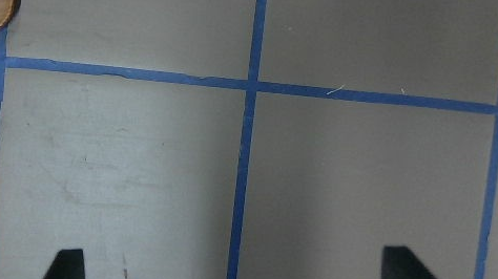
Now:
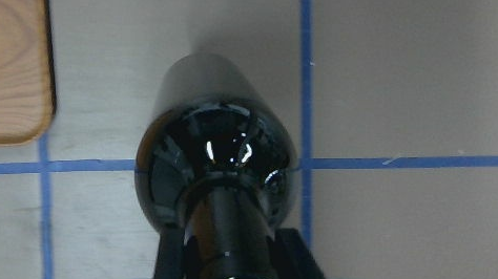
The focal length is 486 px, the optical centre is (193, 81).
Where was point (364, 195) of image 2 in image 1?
[305, 123]
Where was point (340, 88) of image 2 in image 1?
[292, 16]
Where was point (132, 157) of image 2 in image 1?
[85, 61]
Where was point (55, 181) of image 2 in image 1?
[9, 77]
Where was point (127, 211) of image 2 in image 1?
[75, 113]
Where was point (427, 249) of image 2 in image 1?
[362, 183]
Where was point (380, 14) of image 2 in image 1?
out of view
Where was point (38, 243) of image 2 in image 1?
out of view
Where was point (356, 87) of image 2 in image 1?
[308, 17]
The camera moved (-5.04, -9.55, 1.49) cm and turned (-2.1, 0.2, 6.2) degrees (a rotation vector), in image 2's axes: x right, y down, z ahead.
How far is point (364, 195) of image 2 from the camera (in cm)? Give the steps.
In image 1: (305, 123)
Lens distortion: small
With the camera's turn undone = (305, 123) rotated by (2.1, -0.2, -6.2) degrees = (306, 93)
Shift in y = 93 - 195 = -102 px
Pixels from centre = 93 - 81 = 12 px
Depth = (focal length × move down - pixels from centre × move ahead) / shift = (486 × (-9.55) - 12 × 1.49) / (-102) = (-4641.3 - 17.88) / (-102) = -4659.18 / (-102) = 45.7 cm
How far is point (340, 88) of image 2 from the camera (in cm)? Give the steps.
In image 1: (292, 16)
Lens distortion: small
With the camera's turn undone = (292, 16) rotated by (2.1, -0.2, -6.2) degrees = (282, -12)
Shift in y = -12 - 88 = -100 px
Pixels from centre = -12 - 81 = -93 px
Depth = (focal length × move down - pixels from centre × move ahead) / shift = (486 × (-9.55) - (-93) × 1.49) / (-100) = (-4641.3 - (-138.57)) / (-100) = -4502.73 / (-100) = 45.0 cm
